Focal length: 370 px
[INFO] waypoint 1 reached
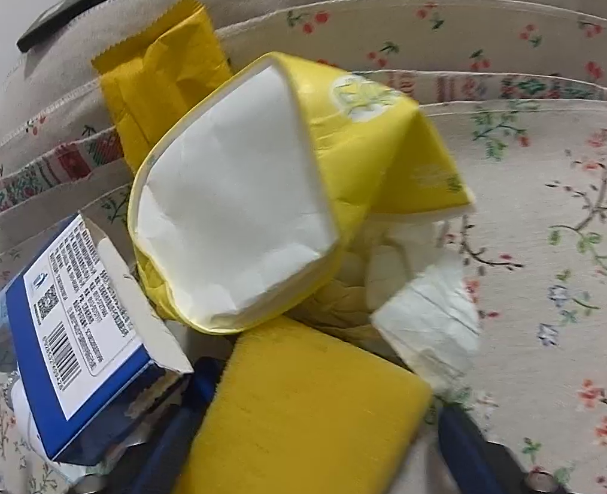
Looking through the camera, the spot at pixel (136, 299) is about 11.9 cm away.
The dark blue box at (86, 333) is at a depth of 10.5 cm.
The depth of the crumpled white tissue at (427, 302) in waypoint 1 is 10.1 cm.
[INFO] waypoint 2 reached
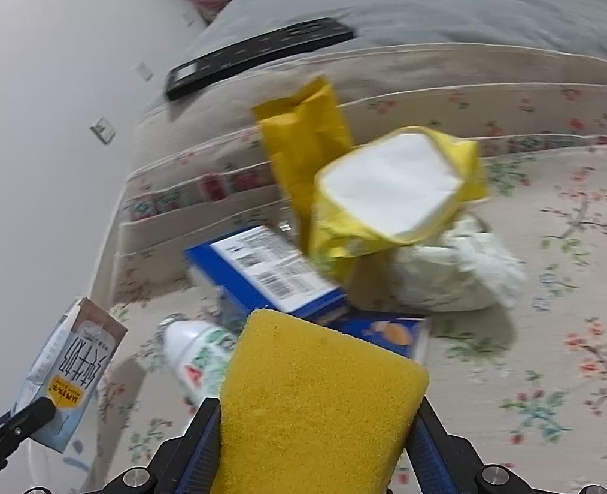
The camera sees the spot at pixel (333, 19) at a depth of 30.5 cm.
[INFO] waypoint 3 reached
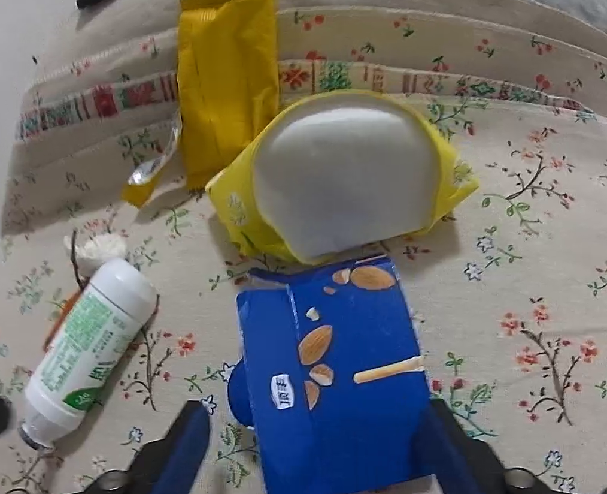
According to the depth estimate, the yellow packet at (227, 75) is 19.4 cm from the camera.
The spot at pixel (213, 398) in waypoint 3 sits 15.9 cm from the camera.
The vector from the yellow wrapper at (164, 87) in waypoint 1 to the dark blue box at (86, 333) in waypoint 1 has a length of 10.2 cm.
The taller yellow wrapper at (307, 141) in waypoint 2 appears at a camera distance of 24.2 cm.
